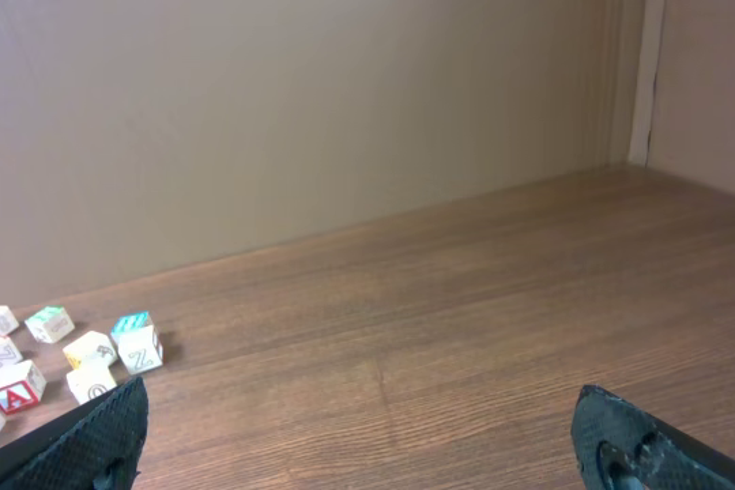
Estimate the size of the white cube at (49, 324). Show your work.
Real size ≈ 3.8 cm
Edge pixels: (40, 310), (59, 338)
Size in the image = √((59 - 40)² + (338 - 310)²) = 34 px
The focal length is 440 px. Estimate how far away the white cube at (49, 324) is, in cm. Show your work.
Distance = focal length × real size / size in the image = 440 × 3.8 / 34 = 49.2 cm
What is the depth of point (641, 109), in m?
0.678
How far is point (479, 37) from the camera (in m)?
0.590
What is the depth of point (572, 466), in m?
0.265
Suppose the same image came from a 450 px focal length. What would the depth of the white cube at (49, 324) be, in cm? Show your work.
Distance = focal length × real size / size in the image = 450 × 3.8 / 34 = 50.3 cm
